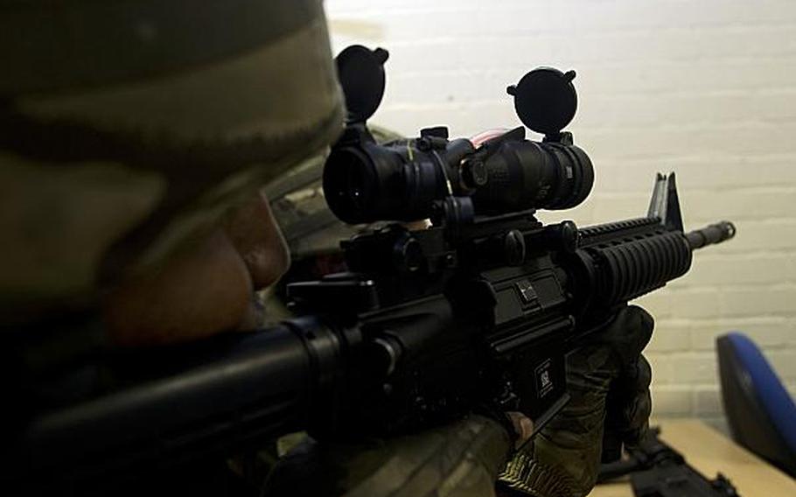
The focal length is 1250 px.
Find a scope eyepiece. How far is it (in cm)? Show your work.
Location: (383, 181)
Edge pixels: (324, 183), (447, 180)
Span in the image = sqrt((447 - 324)**2 + (183 - 180)**2) = 123 px
Real span ~ 6.5 cm
Depth = focal length * real span / span in the image = 1250 * 6.5 / 123 = 66.1 cm
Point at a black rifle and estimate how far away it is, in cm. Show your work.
Location: (393, 304)
Edge pixels: (4, 466), (671, 178)
Span in the image = sqrt((671 - 4)**2 + (466 - 178)**2) = 727 px
Real span ~ 38.1 cm
Depth = focal length * real span / span in the image = 1250 * 38.1 / 727 = 65.5 cm
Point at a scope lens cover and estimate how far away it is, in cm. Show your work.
Location: (361, 80)
Edge pixels: (360, 45), (361, 122)
Span in the image = sqrt((361 - 360)**2 + (122 - 45)**2) = 77 px
Real span ~ 4.1 cm
Depth = focal length * real span / span in the image = 1250 * 4.1 / 77 = 66.6 cm
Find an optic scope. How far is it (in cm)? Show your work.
Location: (455, 161)
Edge pixels: (329, 156), (586, 156)
Span in the image = 586 - 329 = 257 px
Real span ~ 13.9 cm
Depth = focal length * real span / span in the image = 1250 * 13.9 / 257 = 67.6 cm
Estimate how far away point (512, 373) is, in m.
0.719
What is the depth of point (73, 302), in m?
0.471
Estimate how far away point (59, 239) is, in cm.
46.1
